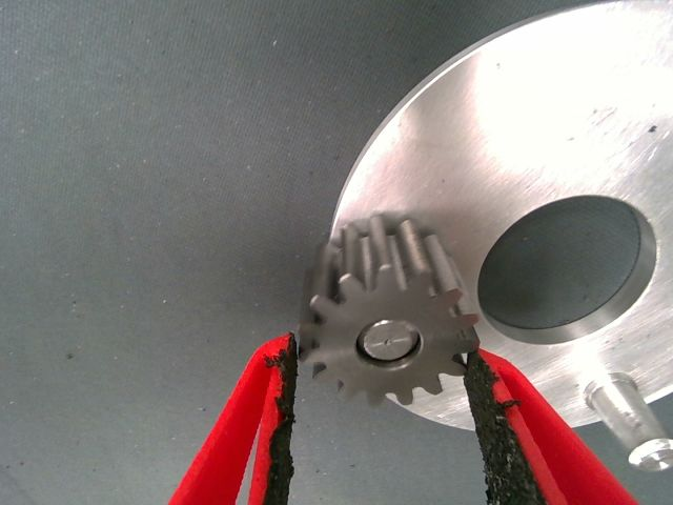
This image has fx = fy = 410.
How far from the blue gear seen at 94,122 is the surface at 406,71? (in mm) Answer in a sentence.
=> I'd need a view that shows the blue gear, and this one doesn't.
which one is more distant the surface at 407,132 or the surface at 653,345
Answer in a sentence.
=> Between the surface at 407,132 and the surface at 653,345, the greater distance from the camera belongs to the surface at 653,345.
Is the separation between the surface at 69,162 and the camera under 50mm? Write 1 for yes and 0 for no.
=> 0
